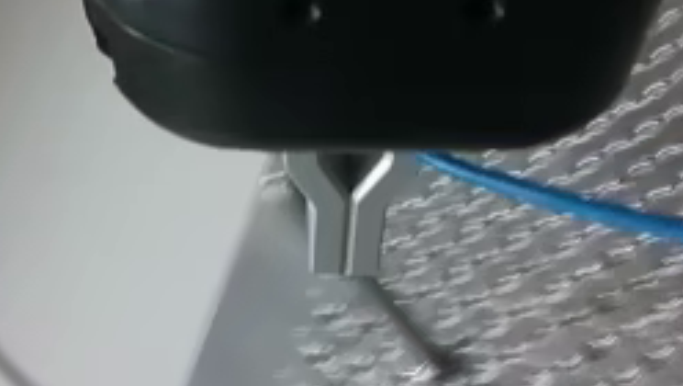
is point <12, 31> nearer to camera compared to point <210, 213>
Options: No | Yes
No
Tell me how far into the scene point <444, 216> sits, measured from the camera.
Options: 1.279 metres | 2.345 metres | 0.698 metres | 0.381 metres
0.381 metres
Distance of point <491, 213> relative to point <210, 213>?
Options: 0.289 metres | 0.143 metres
0.143 metres
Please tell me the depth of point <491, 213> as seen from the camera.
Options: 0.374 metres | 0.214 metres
0.374 metres
